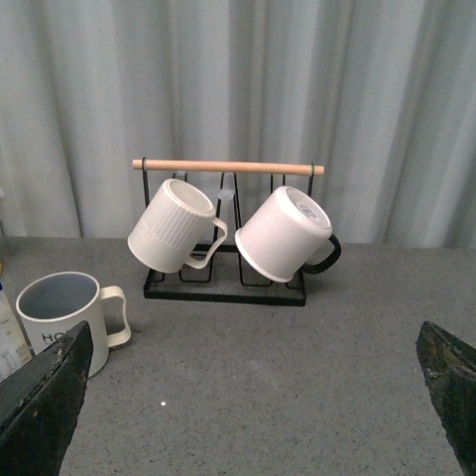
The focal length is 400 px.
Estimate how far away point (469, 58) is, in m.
0.553
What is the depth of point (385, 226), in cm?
70.7
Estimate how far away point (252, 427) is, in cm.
38.3
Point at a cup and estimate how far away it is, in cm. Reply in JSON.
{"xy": [60, 299], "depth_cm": 44.6}
